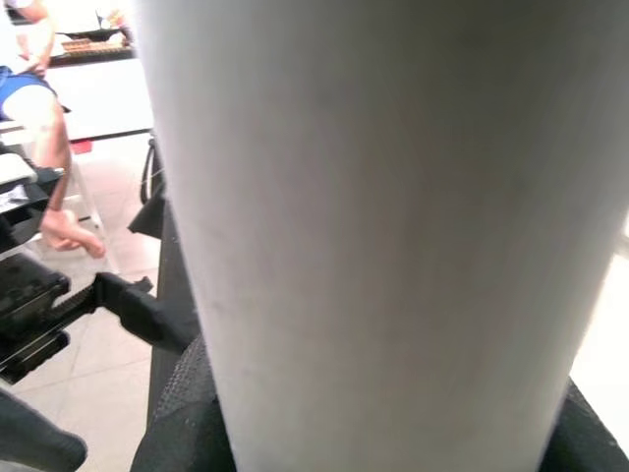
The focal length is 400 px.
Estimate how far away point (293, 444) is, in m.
0.06
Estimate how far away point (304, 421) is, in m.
0.06
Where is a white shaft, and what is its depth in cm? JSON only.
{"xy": [383, 237], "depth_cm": 4.2}
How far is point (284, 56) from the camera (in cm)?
3.7
